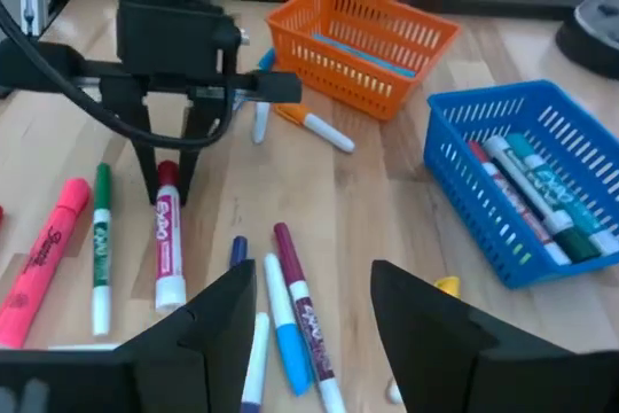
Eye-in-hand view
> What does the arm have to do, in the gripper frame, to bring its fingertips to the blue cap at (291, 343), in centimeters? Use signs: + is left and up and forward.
(0.4, -9.1, 7.6)
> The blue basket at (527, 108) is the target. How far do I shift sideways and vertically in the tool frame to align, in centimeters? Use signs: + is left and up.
(-19.5, 2.6)
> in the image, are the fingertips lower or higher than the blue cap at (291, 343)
Higher
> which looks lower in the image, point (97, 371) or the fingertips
Point (97, 371)
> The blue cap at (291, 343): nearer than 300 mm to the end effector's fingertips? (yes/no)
Yes
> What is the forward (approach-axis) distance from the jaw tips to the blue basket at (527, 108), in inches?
8.7
